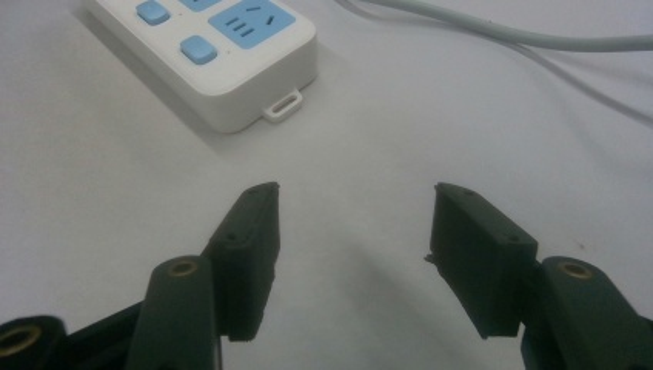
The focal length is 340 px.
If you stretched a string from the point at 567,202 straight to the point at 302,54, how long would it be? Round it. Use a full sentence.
The point at 567,202 and the point at 302,54 are 14cm apart.
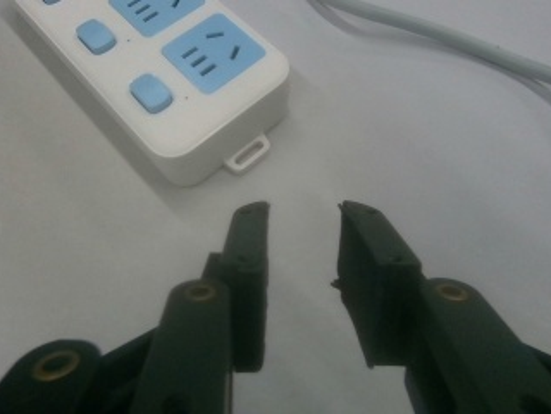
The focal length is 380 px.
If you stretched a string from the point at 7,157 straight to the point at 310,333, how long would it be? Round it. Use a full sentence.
The point at 7,157 and the point at 310,333 are 16cm apart.
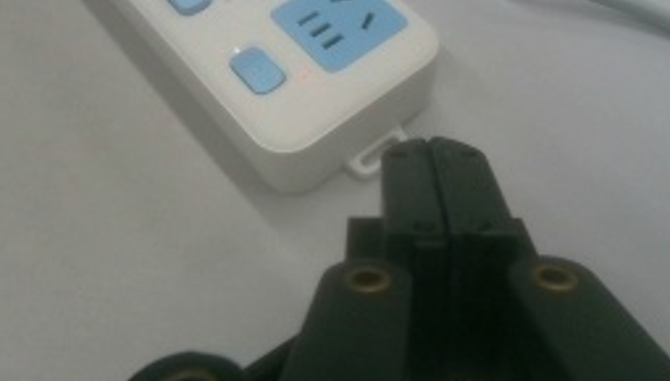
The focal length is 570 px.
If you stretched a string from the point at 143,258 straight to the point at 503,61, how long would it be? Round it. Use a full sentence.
The point at 143,258 and the point at 503,61 are 14cm apart.
